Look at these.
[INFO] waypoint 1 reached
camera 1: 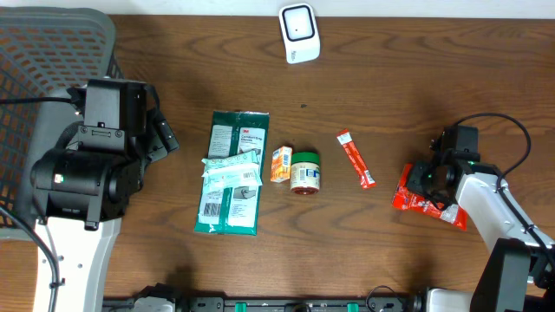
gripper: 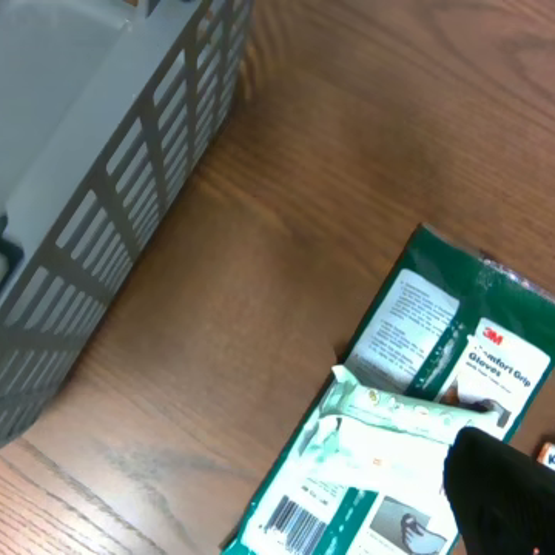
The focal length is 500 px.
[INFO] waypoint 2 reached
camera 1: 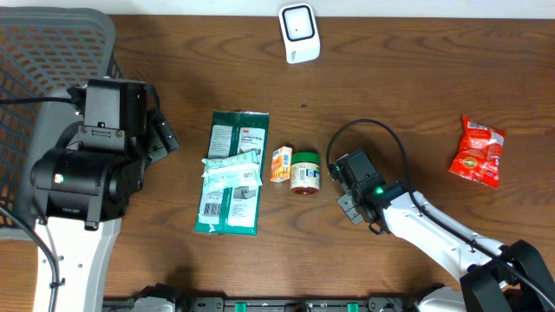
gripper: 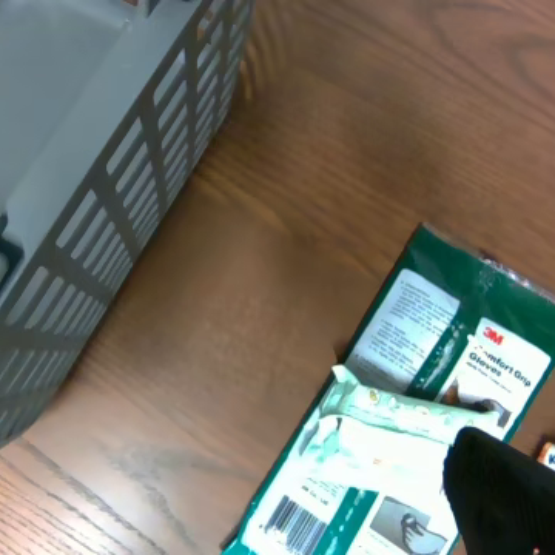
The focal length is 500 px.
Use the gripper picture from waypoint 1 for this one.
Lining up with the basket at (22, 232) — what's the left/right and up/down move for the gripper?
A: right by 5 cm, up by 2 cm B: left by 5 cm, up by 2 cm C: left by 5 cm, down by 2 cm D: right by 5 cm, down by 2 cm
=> B
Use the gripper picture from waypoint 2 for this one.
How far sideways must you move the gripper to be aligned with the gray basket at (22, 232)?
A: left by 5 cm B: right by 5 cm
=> A
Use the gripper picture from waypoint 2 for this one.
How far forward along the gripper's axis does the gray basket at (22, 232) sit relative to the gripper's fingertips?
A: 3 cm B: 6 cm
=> B
